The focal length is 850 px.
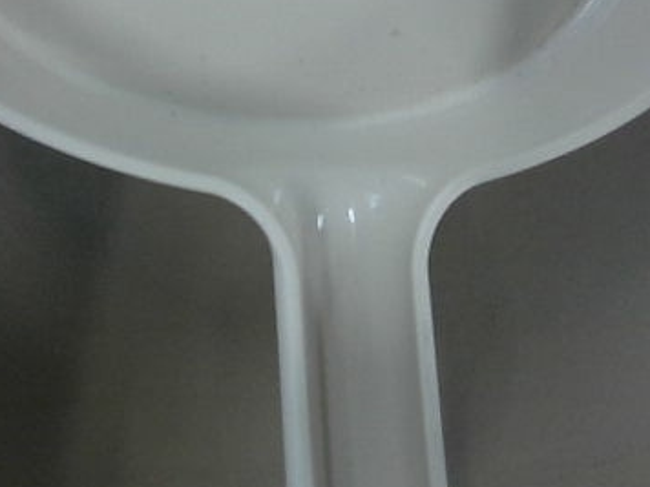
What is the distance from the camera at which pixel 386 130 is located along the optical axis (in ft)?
0.74

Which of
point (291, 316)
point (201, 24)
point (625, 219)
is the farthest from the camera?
point (625, 219)

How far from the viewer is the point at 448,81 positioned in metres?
0.23

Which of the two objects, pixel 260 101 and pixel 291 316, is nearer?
pixel 291 316

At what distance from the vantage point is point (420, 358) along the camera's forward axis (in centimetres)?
16.4

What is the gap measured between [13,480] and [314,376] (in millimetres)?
108

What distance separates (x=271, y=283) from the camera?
22.9cm

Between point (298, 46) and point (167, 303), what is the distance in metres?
0.08

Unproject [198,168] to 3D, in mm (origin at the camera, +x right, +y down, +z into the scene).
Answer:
(-25, -15, 166)

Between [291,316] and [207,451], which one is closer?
[291,316]

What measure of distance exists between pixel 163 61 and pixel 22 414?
99 mm

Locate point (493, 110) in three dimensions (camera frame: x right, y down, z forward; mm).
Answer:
(44, -35, 221)

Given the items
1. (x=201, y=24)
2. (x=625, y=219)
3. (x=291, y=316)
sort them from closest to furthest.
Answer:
(x=291, y=316), (x=201, y=24), (x=625, y=219)

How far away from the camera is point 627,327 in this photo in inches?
9.64

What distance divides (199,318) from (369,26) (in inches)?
3.54

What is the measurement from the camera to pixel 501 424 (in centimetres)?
24.2

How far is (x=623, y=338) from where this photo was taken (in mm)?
245

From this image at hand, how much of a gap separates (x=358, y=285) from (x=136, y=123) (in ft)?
0.22

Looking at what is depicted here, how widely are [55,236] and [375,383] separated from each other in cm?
10.0

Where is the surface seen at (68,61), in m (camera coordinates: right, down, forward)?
(-0.064, -0.045, 0.210)

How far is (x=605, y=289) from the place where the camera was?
0.24 m

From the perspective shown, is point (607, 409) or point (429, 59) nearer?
point (429, 59)

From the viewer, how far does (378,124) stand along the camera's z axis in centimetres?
22.6
